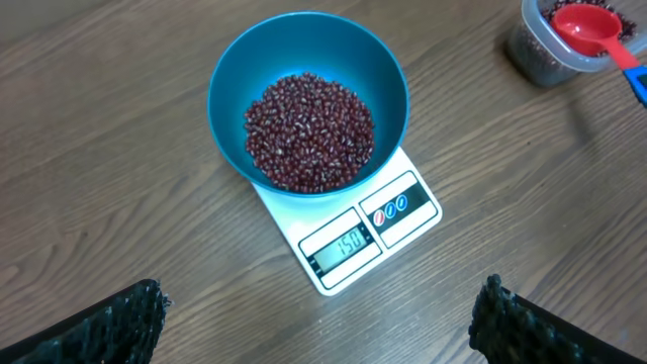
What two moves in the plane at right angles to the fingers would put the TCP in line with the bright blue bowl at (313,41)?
left: 1.0 centimetres; up: 5.5 centimetres

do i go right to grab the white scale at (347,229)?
yes

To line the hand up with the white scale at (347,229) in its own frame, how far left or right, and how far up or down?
right: 2.3 centimetres; down: 11.4 centimetres

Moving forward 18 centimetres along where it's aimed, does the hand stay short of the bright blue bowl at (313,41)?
yes

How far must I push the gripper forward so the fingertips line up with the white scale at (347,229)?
around 20.4 centimetres

